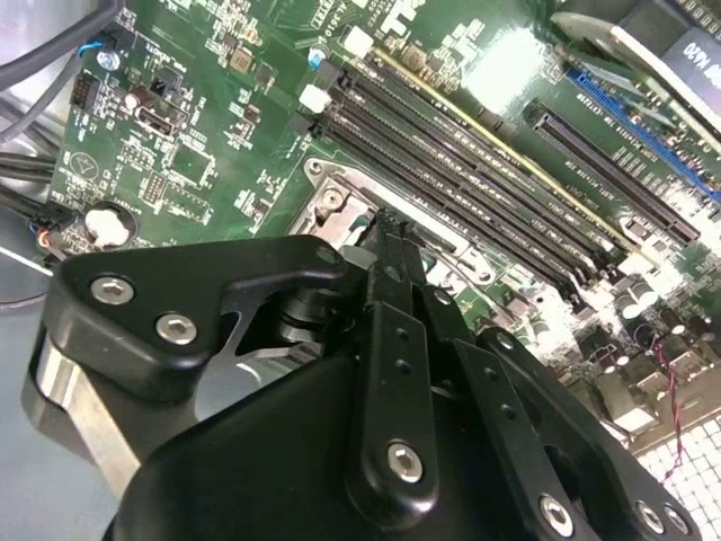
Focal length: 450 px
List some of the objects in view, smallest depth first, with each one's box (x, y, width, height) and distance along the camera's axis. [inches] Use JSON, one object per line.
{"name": "black cable", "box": [0, 0, 126, 91], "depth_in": 5.3}
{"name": "black cable", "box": [0, 54, 83, 91], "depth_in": 5.6}
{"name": "green motherboard", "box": [52, 0, 669, 327], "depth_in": 7.2}
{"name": "black cable", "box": [0, 98, 60, 58], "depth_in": 7.9}
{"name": "black cable", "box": [0, 152, 55, 19], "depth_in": 8.1}
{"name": "black cable", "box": [0, 165, 52, 19], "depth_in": 8.2}

